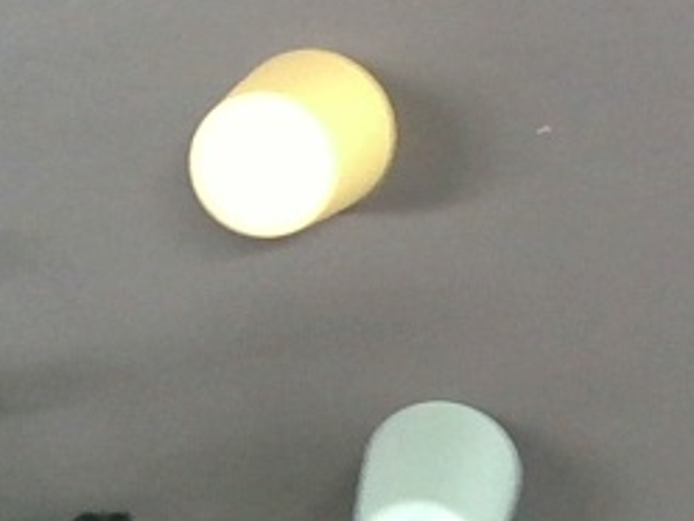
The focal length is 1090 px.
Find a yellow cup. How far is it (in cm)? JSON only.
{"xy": [300, 138], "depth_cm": 41.2}
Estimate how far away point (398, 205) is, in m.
0.505
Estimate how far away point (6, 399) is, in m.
0.529
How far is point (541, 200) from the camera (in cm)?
50.2
